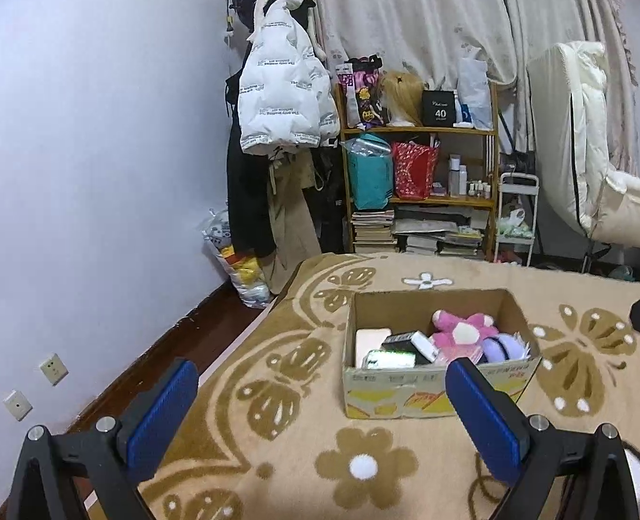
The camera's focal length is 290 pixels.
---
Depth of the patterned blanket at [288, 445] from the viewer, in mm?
316 millimetres
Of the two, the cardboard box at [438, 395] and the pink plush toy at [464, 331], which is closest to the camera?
the cardboard box
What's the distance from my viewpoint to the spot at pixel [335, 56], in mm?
1207 millimetres
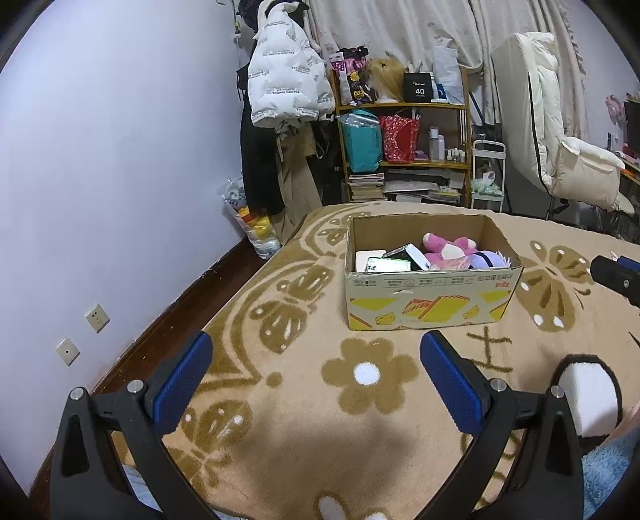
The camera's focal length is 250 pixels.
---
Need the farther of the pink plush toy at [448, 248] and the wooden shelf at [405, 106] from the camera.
the wooden shelf
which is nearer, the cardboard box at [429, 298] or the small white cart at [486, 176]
the cardboard box
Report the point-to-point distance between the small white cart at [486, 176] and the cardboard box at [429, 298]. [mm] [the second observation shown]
1180 millimetres
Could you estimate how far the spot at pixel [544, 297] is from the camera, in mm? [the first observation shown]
516 millimetres
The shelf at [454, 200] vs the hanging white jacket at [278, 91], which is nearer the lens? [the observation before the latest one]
the hanging white jacket
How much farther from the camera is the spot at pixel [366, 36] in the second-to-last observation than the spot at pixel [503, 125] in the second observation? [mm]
273 millimetres
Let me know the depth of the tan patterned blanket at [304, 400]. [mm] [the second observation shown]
259 millimetres
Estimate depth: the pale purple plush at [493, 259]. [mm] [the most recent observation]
282 millimetres
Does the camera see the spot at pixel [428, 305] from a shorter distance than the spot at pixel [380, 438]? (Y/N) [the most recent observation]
N
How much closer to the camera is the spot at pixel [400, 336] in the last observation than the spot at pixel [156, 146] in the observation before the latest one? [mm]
685 millimetres
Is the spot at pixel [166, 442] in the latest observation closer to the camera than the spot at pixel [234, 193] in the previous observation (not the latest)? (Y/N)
Y
